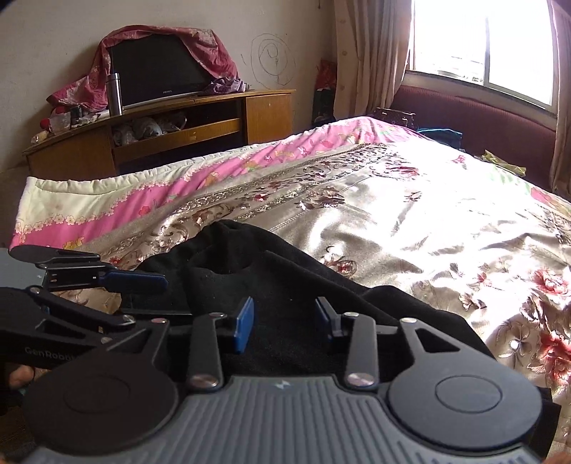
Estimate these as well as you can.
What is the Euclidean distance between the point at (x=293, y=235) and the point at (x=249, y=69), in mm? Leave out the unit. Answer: 1747
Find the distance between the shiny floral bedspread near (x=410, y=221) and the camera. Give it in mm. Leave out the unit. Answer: 411
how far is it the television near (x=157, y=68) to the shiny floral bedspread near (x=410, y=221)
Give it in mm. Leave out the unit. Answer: 1388
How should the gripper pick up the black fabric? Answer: Pinch a raised fold of it between the fingers and lift slowly so the covering underneath isn't pulled along.
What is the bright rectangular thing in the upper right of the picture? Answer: A window
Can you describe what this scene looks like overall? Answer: This is a bedroom seen from a gripper held over a bed, with some dark fabric lying in front of the gripper. A wooden cabinet stands against the wall on the left, and a bright window with curtains is on the right.
